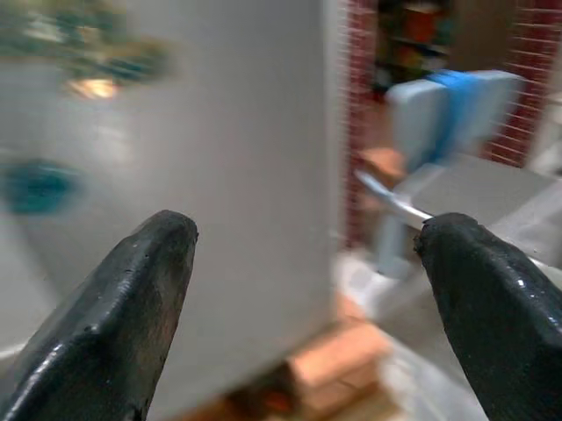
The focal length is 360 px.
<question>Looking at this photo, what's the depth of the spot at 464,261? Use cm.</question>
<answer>roughly 8.0cm</answer>
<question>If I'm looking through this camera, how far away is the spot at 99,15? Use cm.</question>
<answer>roughly 35.1cm</answer>
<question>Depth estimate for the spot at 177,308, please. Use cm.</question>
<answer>roughly 9.0cm</answer>
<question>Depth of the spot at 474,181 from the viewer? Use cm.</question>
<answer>roughly 89.0cm</answer>
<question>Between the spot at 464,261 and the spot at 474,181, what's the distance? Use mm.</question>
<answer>roughly 930mm</answer>
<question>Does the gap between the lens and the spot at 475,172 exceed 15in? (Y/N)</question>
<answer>Y</answer>
